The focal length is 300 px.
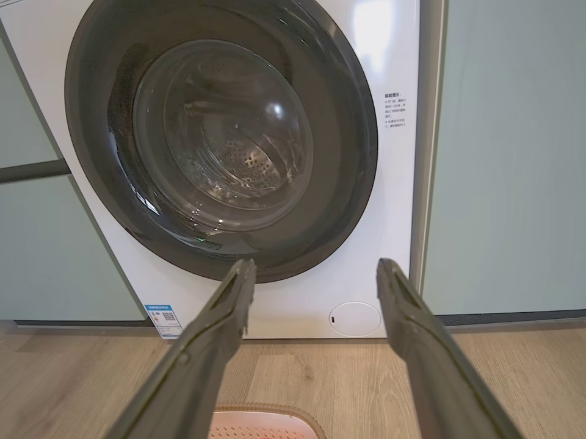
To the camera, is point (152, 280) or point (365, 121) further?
point (152, 280)

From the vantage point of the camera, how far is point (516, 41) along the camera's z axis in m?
0.392

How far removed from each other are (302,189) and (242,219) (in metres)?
0.137

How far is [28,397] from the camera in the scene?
735 mm

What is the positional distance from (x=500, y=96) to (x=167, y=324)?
0.827 metres

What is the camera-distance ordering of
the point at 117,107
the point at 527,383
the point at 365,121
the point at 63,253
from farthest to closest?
the point at 63,253 > the point at 527,383 > the point at 117,107 > the point at 365,121

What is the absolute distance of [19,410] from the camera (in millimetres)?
705

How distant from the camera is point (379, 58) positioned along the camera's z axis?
41.7 centimetres

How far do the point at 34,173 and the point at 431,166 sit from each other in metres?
0.735

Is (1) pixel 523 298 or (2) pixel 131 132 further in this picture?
(1) pixel 523 298

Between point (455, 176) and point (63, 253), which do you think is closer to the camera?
point (455, 176)

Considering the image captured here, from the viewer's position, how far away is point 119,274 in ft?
2.308

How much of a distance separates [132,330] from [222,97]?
732 millimetres

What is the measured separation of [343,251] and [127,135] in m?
0.426

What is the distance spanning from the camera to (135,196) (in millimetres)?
558

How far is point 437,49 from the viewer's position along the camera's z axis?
1.341ft

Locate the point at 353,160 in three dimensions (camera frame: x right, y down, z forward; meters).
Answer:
(0.092, -0.090, 0.454)

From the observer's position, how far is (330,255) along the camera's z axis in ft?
1.732

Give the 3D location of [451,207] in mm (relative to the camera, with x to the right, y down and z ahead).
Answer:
(281, -21, 517)

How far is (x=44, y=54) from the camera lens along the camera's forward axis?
47.2 centimetres

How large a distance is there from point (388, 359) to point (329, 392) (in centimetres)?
15.2

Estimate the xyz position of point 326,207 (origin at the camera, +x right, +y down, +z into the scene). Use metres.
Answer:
(0.055, -0.021, 0.501)

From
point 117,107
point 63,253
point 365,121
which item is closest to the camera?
point 365,121
